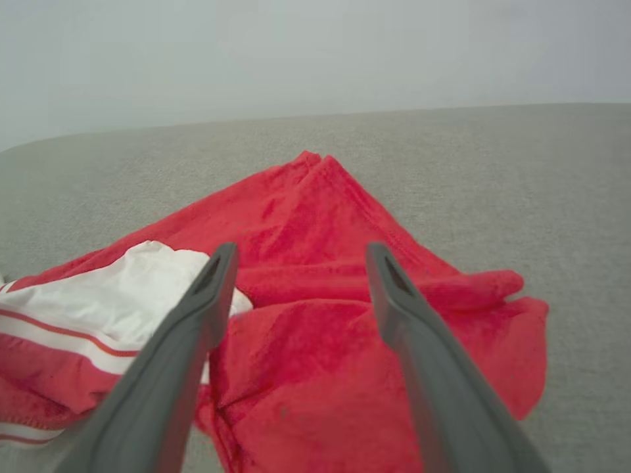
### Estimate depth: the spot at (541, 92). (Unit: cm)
52.0 centimeters

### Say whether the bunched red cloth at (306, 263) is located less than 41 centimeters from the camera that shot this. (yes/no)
yes

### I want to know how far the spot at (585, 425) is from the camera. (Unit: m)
0.163 meters

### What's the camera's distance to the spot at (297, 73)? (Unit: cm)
55.0 centimeters

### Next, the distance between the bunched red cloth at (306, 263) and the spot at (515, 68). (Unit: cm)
50.3 centimeters

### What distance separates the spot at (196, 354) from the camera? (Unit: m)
0.073 meters

